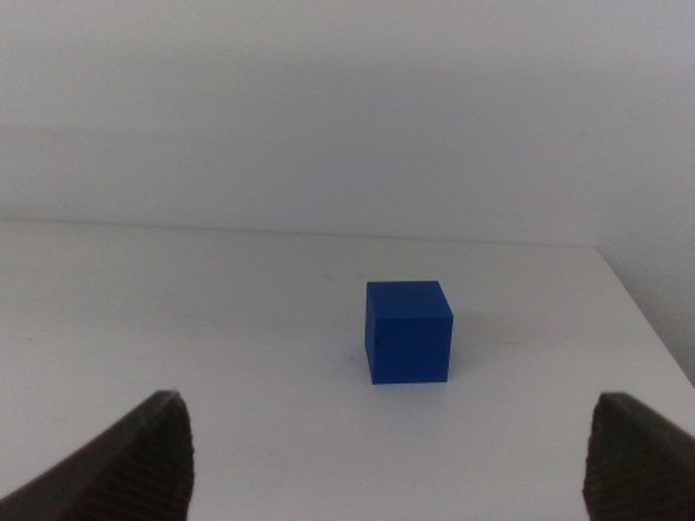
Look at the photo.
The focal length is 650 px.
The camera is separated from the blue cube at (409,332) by 413 millimetres.
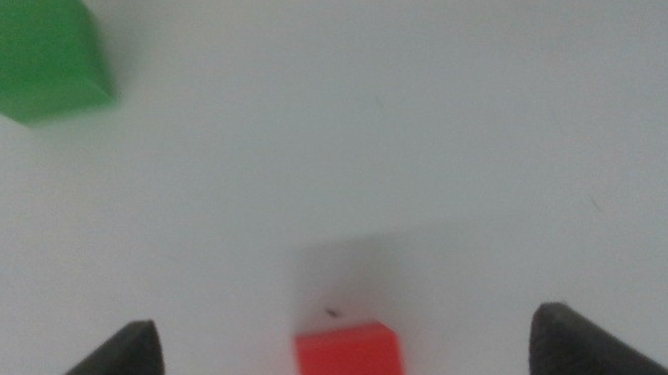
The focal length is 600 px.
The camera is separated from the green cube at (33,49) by 283 millimetres.
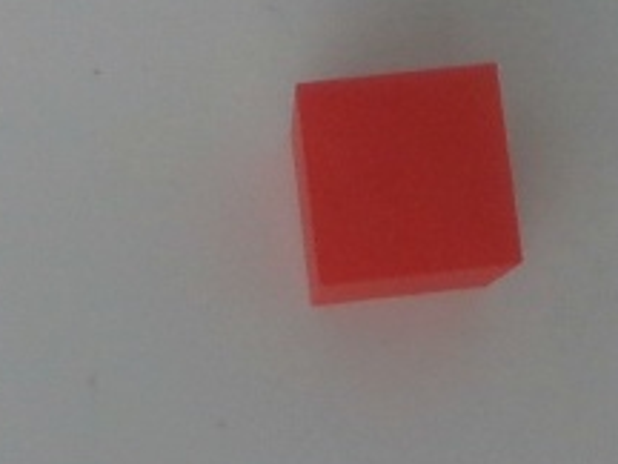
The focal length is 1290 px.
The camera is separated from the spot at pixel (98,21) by 368 millimetres.
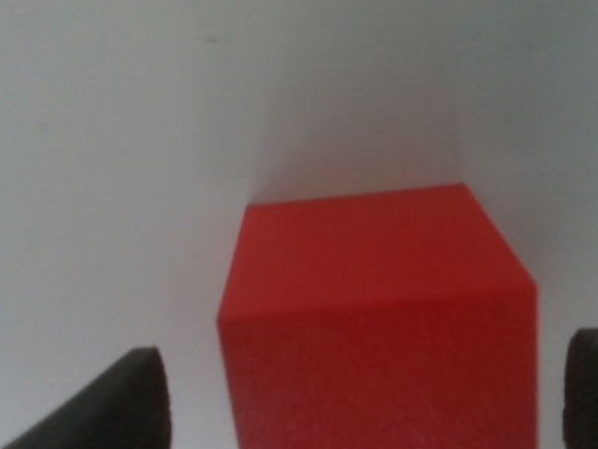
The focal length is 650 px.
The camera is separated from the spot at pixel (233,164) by 149 millimetres.
